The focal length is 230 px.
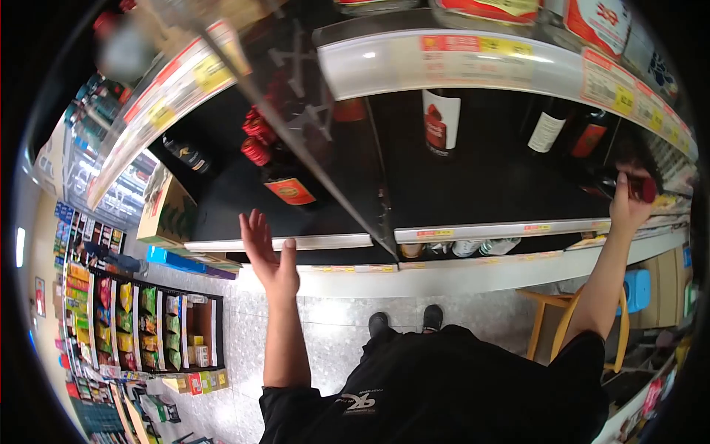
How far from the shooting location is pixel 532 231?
0.333m

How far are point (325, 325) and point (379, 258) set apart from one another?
1.029 metres

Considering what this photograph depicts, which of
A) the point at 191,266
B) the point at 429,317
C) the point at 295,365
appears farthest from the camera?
the point at 429,317

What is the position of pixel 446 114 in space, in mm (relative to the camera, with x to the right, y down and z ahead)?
(120, -169, 280)

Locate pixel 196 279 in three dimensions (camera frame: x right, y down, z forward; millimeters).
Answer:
(-1695, 480, 1807)

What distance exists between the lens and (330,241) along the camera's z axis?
417 millimetres

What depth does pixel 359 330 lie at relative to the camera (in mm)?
1397

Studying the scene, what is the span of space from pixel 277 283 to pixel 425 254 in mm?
428

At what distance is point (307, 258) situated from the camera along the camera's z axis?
0.674 m

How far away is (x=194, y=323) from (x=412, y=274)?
204.1cm

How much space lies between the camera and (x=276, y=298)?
0.324m

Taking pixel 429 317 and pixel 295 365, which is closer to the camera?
pixel 295 365

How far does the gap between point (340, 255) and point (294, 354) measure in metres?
0.353

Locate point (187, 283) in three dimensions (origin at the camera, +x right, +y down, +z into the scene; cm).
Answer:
(-185.4, 54.7, 181.7)

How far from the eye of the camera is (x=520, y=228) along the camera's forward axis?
336mm

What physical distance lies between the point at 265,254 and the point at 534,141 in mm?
525

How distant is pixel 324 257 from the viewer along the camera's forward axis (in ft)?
2.171

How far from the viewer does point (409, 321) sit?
53.03 inches

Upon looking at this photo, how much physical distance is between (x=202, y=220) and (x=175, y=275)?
7.731ft

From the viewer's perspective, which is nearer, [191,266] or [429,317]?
[191,266]

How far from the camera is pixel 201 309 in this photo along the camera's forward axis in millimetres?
1566

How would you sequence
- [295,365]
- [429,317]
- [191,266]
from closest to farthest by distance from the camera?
[295,365]
[191,266]
[429,317]
